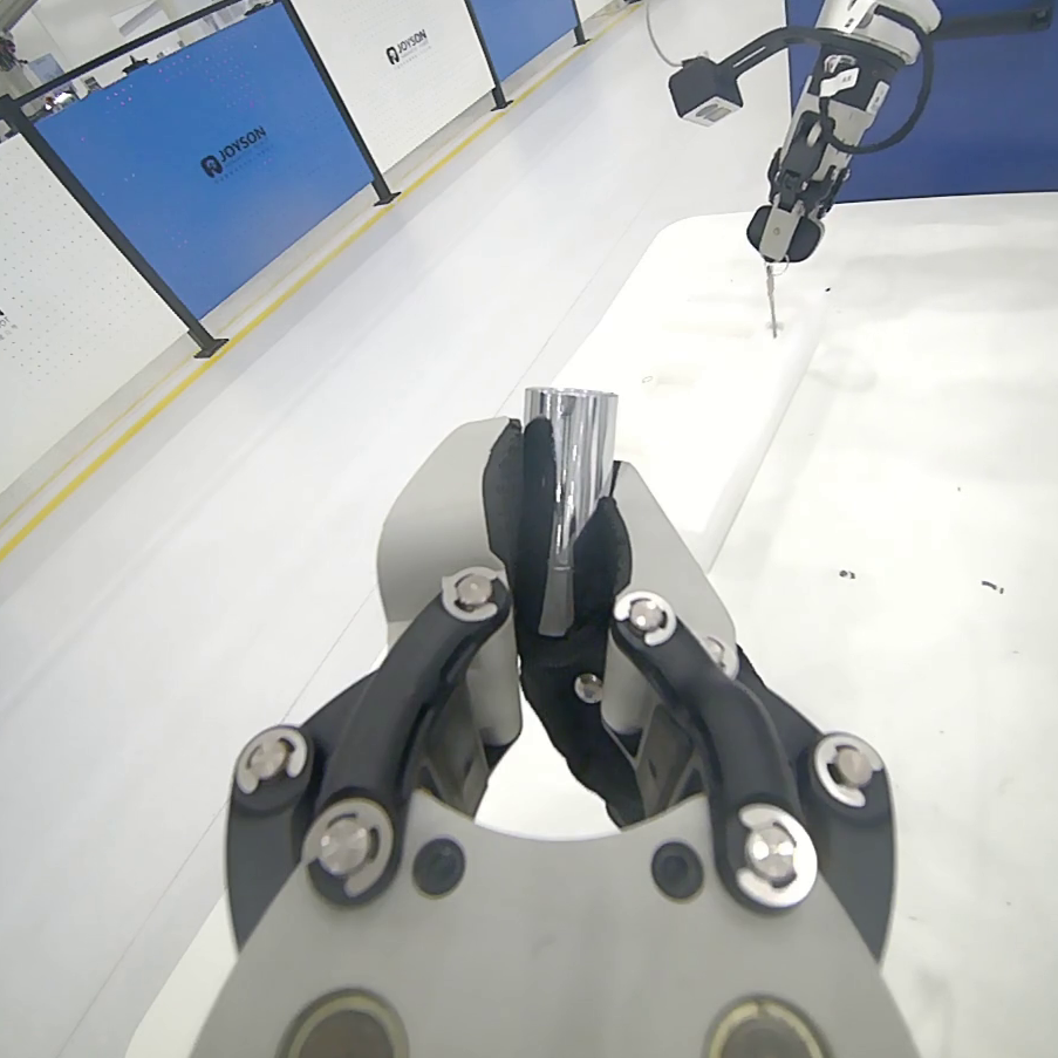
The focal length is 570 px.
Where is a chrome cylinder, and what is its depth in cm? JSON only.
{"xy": [580, 418], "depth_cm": 12.0}
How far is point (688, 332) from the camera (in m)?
0.555
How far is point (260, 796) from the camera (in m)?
0.068
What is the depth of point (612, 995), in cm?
4.9
